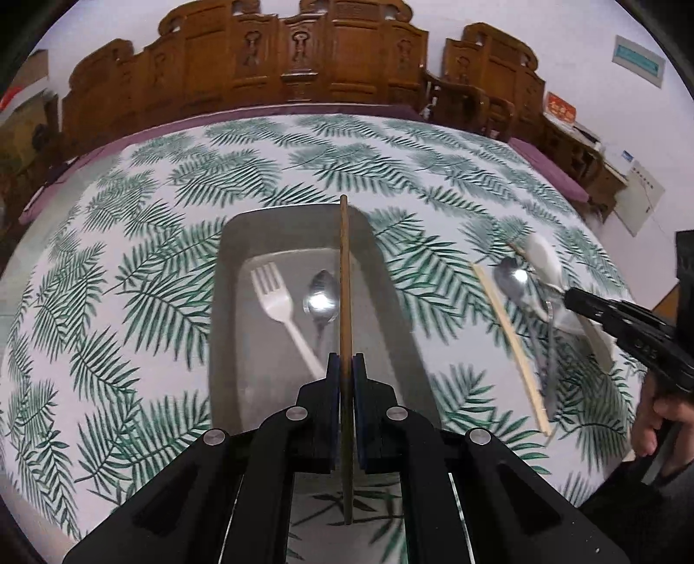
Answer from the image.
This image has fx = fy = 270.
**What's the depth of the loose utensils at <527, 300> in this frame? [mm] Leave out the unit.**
254

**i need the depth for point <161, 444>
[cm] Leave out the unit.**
14.0

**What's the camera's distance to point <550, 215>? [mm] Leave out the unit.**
389

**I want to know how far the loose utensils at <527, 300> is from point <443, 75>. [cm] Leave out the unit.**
136.8

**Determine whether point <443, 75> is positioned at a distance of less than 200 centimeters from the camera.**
Yes.

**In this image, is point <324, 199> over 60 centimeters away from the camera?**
No.

